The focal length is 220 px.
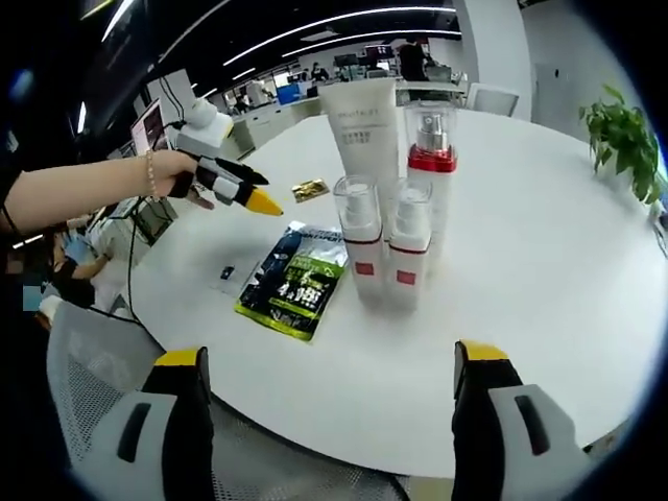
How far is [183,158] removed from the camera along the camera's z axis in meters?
0.224

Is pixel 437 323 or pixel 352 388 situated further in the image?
pixel 437 323

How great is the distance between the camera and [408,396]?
144mm

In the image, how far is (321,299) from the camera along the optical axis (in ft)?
0.756

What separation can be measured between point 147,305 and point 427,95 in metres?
3.636

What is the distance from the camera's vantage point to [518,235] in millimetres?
220

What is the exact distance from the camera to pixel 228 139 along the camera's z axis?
3094mm

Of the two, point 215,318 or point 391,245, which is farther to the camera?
point 215,318

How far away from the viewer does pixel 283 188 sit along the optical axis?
0.452m

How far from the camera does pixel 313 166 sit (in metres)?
0.501

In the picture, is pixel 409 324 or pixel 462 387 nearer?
pixel 462 387

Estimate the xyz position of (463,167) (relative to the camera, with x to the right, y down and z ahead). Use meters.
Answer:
(0.265, -0.168, 0.361)

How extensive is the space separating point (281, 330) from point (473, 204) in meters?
0.318

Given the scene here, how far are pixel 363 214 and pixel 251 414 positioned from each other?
0.203 metres

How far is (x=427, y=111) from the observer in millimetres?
121

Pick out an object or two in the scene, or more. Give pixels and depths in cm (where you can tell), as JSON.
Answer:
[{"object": "round white table", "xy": [542, 271]}, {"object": "small clear packet", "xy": [232, 276]}, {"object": "red collar", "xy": [431, 157], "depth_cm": 13.8}, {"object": "tall white tube", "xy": [362, 129], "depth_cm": 15.3}]

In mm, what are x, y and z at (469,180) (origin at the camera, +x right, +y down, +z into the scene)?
(249, -129, 329)

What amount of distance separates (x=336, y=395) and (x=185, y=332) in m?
0.219
